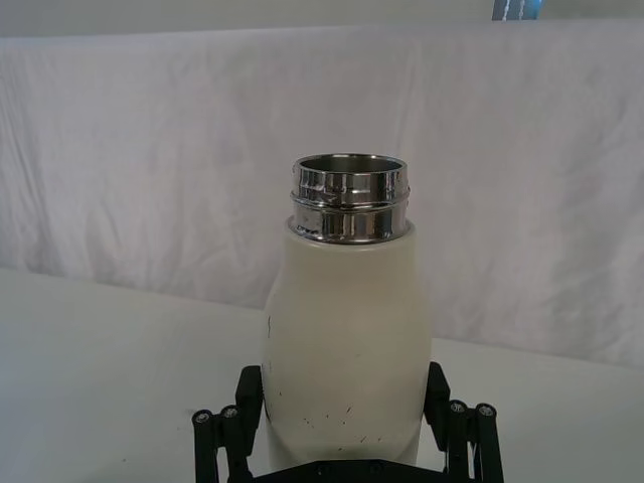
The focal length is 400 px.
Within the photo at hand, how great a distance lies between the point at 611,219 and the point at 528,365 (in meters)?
0.170

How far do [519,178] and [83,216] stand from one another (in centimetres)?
58.7

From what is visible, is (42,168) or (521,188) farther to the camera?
(42,168)

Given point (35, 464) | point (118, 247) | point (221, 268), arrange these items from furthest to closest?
point (118, 247)
point (221, 268)
point (35, 464)

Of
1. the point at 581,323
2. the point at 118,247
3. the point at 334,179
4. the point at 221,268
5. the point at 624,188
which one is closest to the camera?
the point at 334,179

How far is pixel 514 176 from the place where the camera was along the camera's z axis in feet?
1.317

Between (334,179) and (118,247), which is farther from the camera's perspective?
(118,247)

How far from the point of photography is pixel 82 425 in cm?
31.2

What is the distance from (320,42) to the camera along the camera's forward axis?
0.409 meters

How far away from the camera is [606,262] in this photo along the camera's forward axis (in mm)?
410

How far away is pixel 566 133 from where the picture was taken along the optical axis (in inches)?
14.85

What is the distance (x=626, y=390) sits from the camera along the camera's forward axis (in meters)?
0.344

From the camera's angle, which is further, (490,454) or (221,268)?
(221,268)

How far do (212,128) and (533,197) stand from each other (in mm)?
368

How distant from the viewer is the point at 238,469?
137mm

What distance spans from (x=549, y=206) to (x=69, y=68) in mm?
599

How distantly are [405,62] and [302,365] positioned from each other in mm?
348

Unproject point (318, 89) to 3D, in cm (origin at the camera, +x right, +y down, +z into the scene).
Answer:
(-0.7, -17.0, 42.3)

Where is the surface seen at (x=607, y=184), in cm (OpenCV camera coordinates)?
(27.6, -6.2, 38.4)

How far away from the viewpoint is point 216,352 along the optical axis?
39.9 cm

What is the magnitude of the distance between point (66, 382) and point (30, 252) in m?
0.395

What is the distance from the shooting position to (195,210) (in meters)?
0.522

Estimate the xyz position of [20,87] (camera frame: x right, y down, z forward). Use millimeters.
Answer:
(-417, -220, 537)
